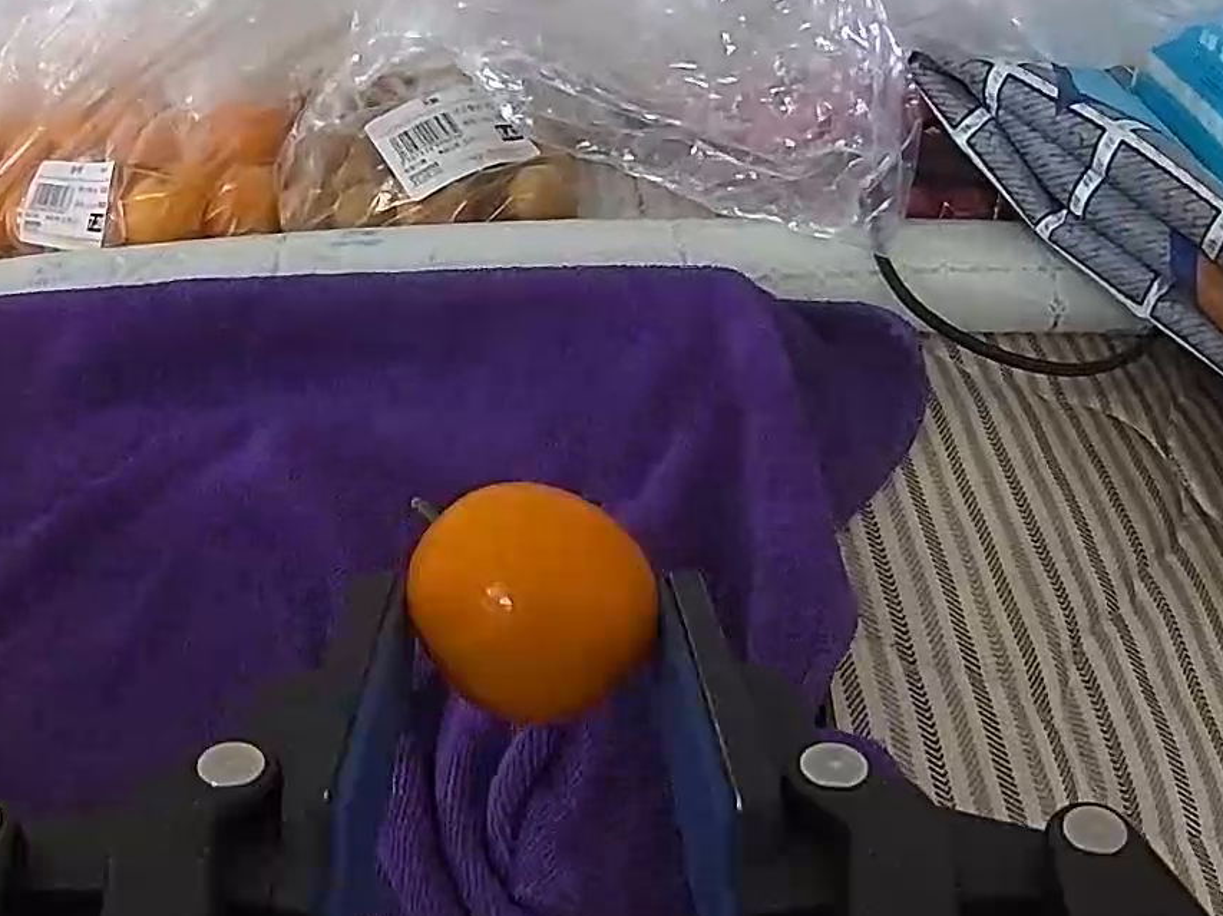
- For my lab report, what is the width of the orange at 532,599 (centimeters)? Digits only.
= 3
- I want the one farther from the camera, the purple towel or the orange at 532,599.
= purple towel
